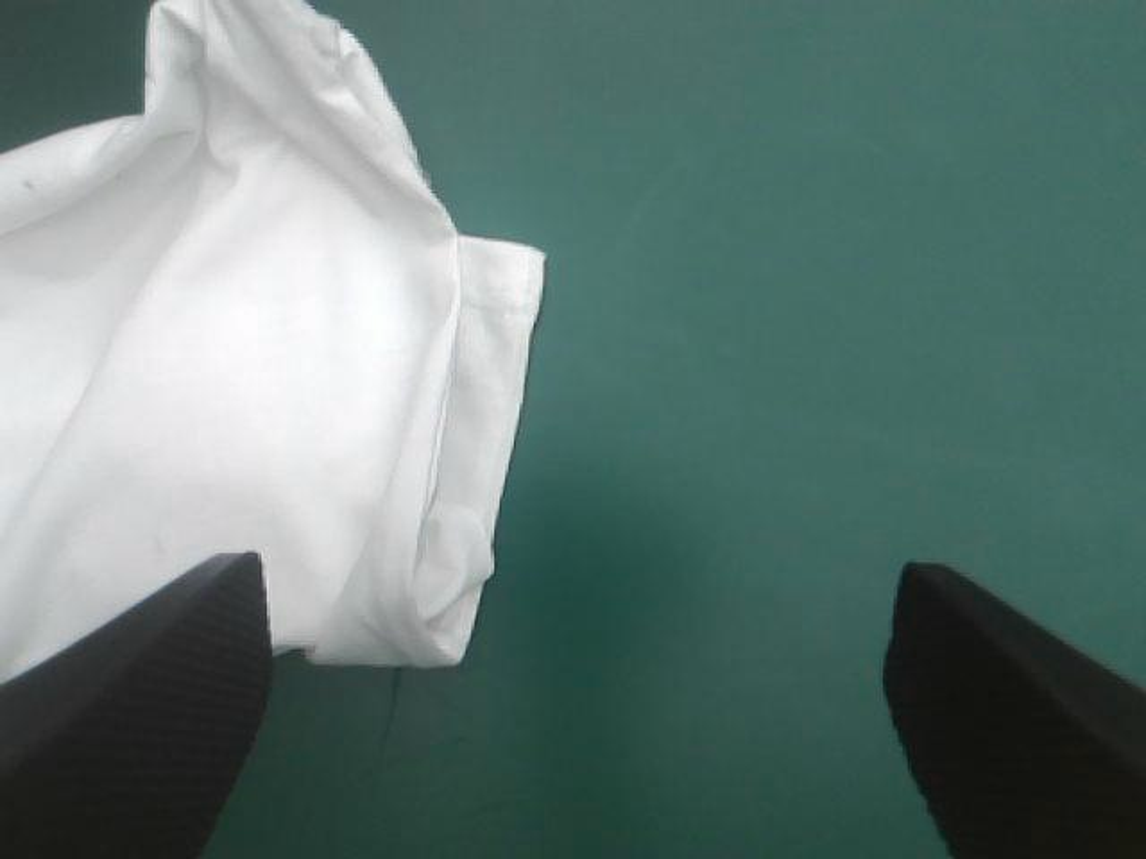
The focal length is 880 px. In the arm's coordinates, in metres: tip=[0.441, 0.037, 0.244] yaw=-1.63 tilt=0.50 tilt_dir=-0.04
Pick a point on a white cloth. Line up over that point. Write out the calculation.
White cloth: at (264, 357)
Where the gripper would land: (577, 558)
Offset right in the image ≈ -0.096 m
Offset up in the image ≈ 0.059 m
Image right, in the arm's axes = (cos(yaw), sin(yaw)) = (cos(-1.63), sin(-1.63)) = (-0.059, -0.998)
Image up, in the arm's axes = (-sin(yaw), cos(yaw)) = (0.998, -0.059)
Move = offset right × image right + offset up × image up = -0.096 × (-0.059, -0.998) + 0.059 × (0.998, -0.059) = (0.065, 0.092) m
Goal = tip + move = (0.441, 0.037) + (0.065, 0.092) = (0.506, 0.129) m
Length of the move = √(0.065² + 0.092²) = 0.113 m
Lined up already (within 0.02 m)? 0.113 ≥ 0.02, so no
